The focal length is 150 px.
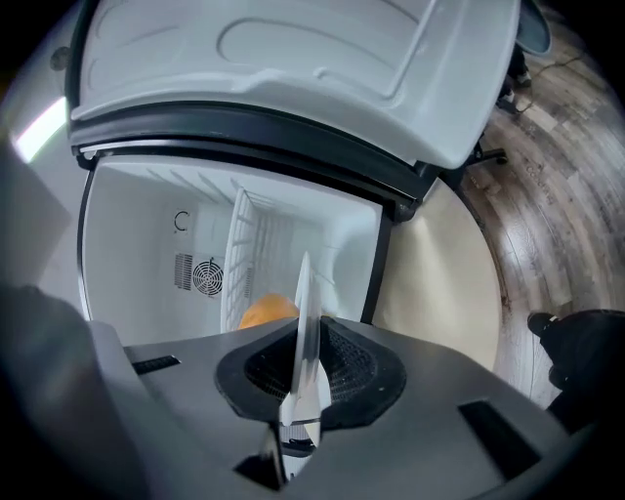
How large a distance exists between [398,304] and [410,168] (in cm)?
16.4

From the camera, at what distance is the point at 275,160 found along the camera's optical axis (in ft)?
0.357

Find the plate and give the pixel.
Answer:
(304, 312)

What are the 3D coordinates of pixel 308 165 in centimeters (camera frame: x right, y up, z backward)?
(-0.5, 6.8, -11.4)

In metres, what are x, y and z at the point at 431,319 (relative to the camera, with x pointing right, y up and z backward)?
(0.129, -0.080, -0.127)

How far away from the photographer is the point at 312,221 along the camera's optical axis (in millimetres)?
315

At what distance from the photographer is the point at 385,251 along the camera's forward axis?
0.606 feet

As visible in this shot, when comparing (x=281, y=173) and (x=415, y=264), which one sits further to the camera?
(x=415, y=264)

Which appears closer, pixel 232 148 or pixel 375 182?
pixel 232 148

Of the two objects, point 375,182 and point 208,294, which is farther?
point 208,294

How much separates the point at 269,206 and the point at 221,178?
103 millimetres

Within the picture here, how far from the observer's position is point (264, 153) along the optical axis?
0.103 metres

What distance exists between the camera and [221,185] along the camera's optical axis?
0.537 ft

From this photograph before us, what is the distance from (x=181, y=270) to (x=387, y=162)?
0.442 meters

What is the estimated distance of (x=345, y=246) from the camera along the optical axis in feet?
0.741

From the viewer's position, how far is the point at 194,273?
0.291 m

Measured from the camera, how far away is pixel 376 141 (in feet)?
0.303

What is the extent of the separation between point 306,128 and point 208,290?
374 mm

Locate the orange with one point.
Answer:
(265, 312)
